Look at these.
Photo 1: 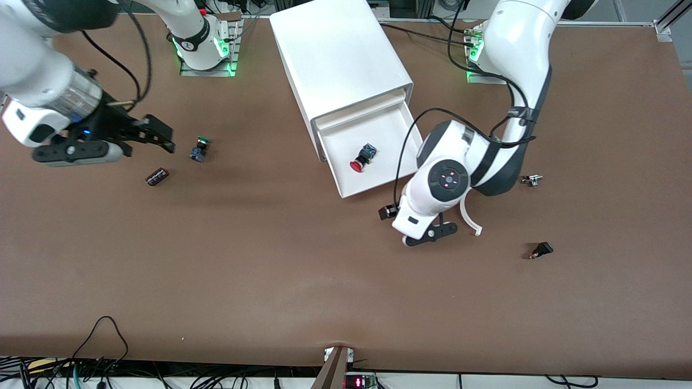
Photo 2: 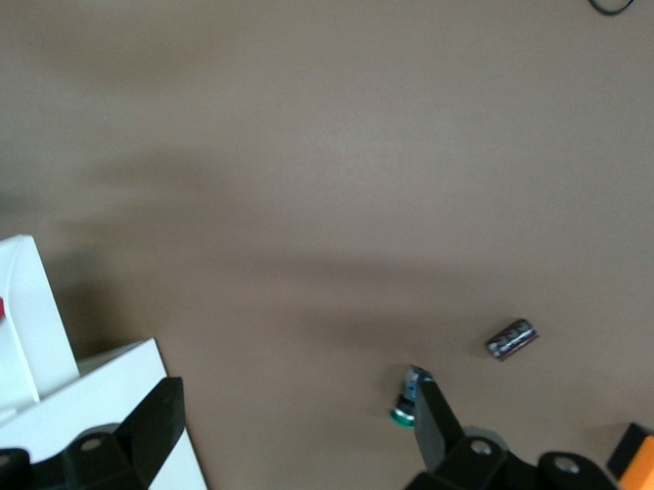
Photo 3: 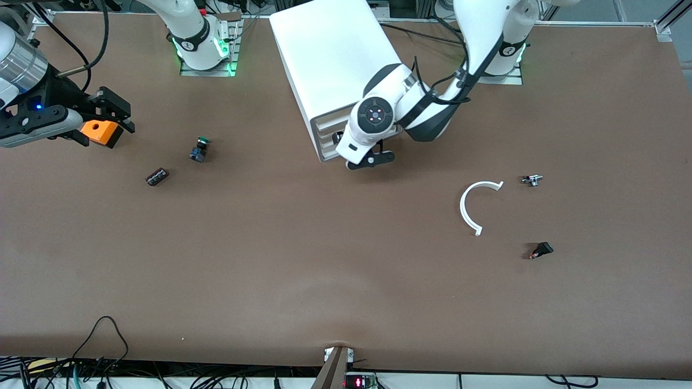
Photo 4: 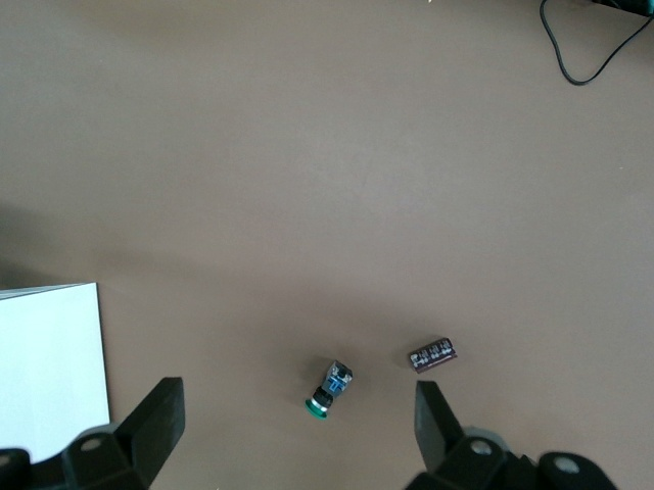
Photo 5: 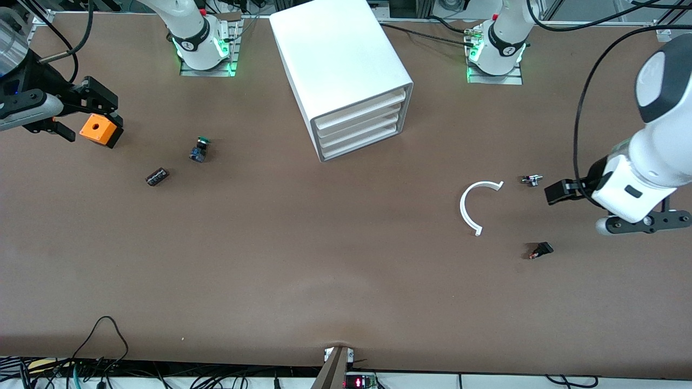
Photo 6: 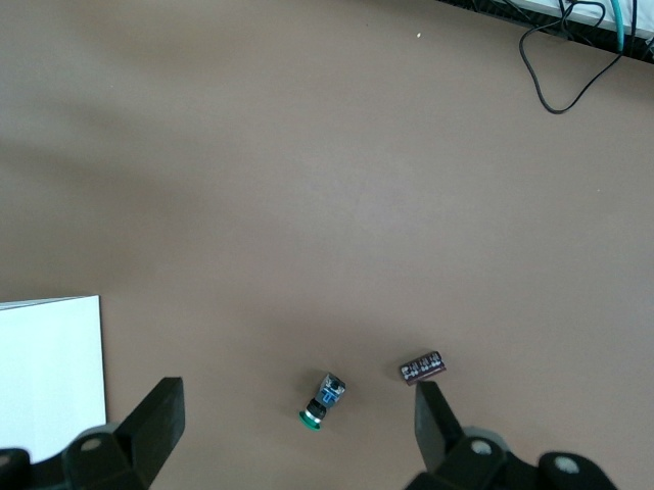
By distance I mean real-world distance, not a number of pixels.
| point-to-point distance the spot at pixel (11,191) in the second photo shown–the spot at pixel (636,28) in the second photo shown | 899 millimetres |
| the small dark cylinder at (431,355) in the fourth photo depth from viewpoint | 557 millimetres |
